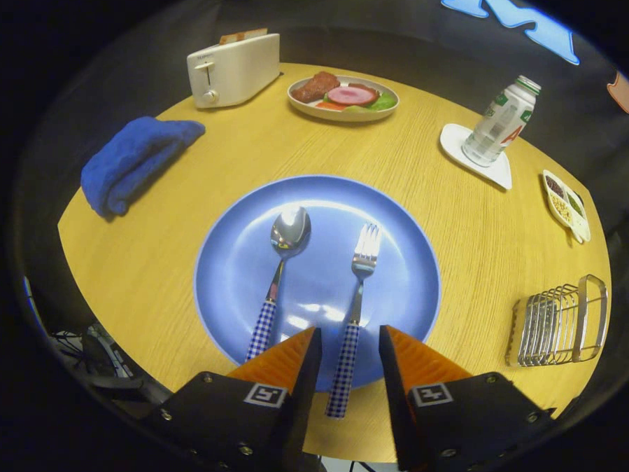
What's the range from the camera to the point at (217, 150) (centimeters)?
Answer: about 29.3 centimeters
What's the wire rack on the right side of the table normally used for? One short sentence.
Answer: It looks like a toast rack, normally used to hold slices of toast upright.
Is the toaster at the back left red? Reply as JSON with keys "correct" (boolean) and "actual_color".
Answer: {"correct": false, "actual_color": "white"}
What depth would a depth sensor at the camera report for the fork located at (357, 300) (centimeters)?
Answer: about 17.6 centimeters
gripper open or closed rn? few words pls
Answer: Open, with a gap between fingers
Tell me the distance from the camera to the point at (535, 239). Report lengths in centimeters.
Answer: about 21.1 centimeters
